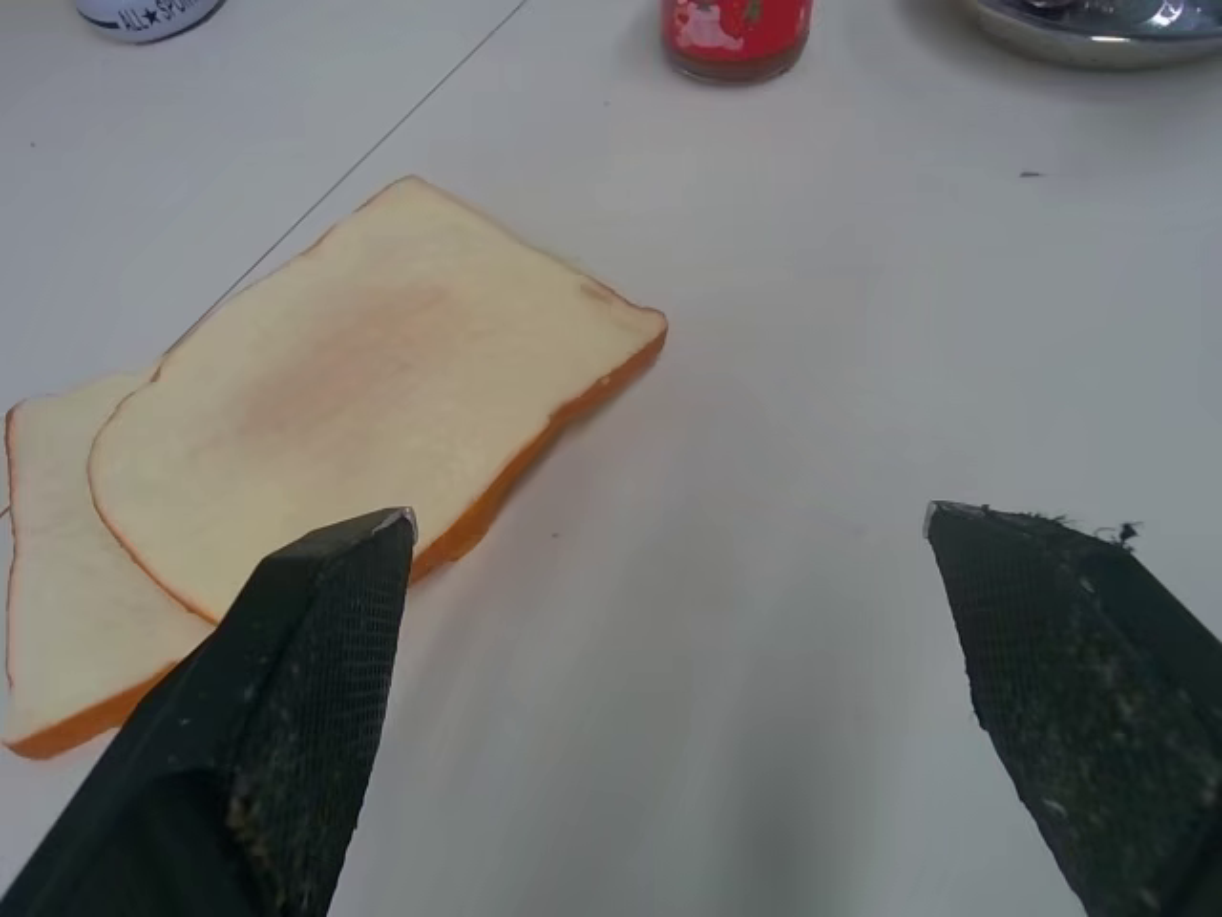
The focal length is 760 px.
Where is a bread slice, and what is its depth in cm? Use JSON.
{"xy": [405, 363], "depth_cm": 22.7}
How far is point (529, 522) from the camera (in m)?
0.210
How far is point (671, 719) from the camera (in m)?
0.178
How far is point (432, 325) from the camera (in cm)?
23.4
